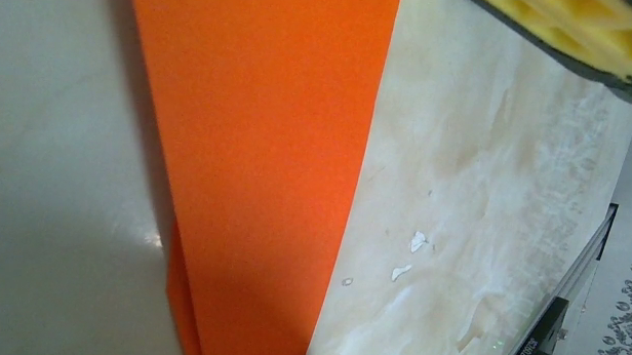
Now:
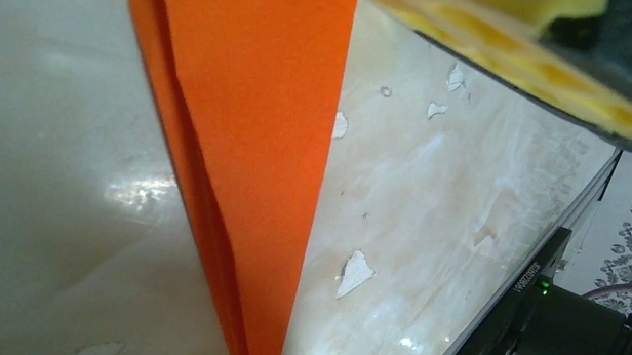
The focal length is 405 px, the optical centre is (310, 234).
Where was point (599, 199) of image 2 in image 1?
[598, 258]
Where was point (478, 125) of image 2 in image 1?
[448, 261]
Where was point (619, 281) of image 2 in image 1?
[627, 339]
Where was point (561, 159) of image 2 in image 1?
[546, 246]
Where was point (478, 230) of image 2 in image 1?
[462, 337]
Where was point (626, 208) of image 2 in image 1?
[626, 266]
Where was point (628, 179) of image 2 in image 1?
[625, 236]
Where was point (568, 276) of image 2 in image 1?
[575, 333]
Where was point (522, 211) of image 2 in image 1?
[509, 303]
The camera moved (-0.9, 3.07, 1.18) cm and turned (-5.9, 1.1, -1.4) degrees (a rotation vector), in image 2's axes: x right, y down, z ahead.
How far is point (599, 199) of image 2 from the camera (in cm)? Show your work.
Same point in image 1: (598, 258)
Lens distortion: small
With the camera's turn undone = (598, 258) rotated by (5.9, -1.1, 1.4) degrees = (586, 223)
Disparity in y = 223 - 199 = 24 px
Pixels from centre = 223 - 234 = -11 px
Depth = (focal length × move down - pixels from centre × move ahead) / disparity = (405 × 3.07 - (-11) × 1.18) / 24 = (1243.35 - (-12.98)) / 24 = 1256.33 / 24 = 52.3 cm
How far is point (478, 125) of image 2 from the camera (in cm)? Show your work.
Same point in image 1: (448, 261)
Lens distortion: small
With the camera's turn undone = (448, 261) rotated by (5.9, -1.1, 1.4) degrees = (439, 222)
Disparity in y = 222 - 125 = 97 px
Pixels from centre = 222 - 234 = -12 px
Depth = (focal length × move down - pixels from centre × move ahead) / disparity = (405 × 3.07 - (-12) × 1.18) / 97 = (1243.35 - (-14.16)) / 97 = 1257.51 / 97 = 13.0 cm
